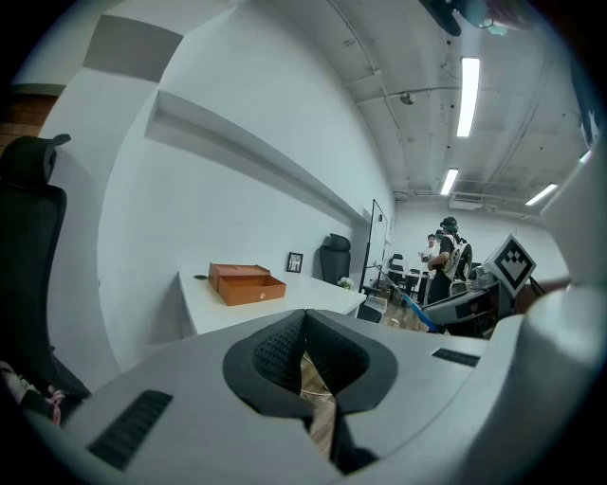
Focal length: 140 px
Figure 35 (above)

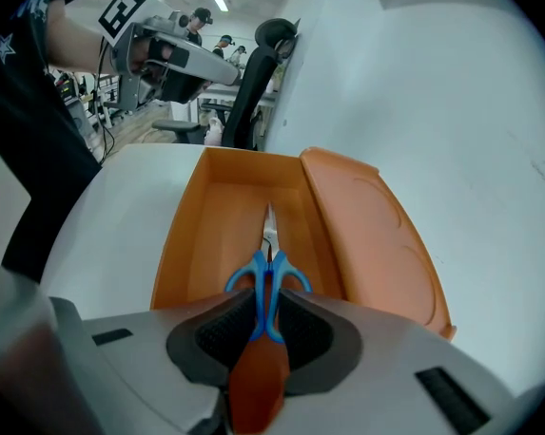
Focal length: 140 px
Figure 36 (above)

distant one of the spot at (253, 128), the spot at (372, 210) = spot at (253, 128)
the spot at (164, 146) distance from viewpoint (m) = 0.268
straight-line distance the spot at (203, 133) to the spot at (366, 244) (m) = 1.076
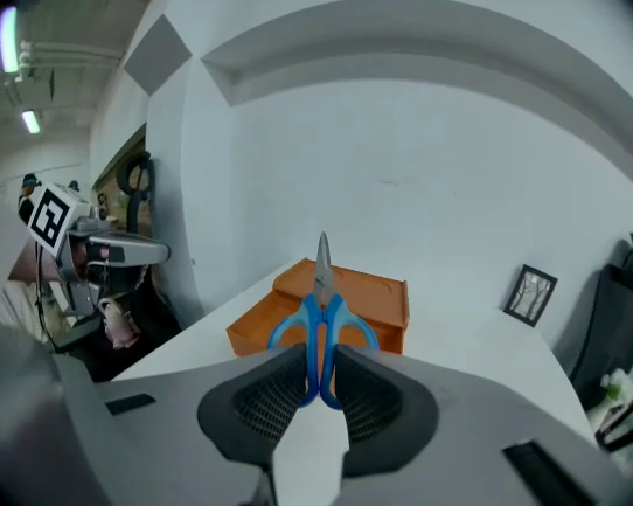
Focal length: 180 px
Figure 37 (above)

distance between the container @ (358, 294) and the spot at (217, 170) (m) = 0.707
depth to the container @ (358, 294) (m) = 0.362
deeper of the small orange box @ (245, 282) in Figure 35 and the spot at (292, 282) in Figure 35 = spot at (292, 282) in Figure 35
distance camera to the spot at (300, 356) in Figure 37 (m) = 0.098
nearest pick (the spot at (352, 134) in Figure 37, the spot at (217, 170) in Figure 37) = spot at (352, 134) in Figure 37
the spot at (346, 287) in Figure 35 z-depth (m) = 1.573
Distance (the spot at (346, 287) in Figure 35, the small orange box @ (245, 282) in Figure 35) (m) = 1.241
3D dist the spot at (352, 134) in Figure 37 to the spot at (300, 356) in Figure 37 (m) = 0.565
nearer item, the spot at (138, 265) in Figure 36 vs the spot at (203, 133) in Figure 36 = spot at (138, 265) in Figure 36
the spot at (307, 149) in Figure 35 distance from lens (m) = 1.023
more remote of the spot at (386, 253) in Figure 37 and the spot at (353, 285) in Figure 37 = spot at (386, 253) in Figure 37
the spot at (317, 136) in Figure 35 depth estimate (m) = 1.101
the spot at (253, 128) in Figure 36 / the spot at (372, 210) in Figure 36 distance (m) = 0.865
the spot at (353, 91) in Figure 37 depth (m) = 0.419
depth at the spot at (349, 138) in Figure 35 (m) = 1.612
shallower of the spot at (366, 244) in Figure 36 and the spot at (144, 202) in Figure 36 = spot at (366, 244) in Figure 36
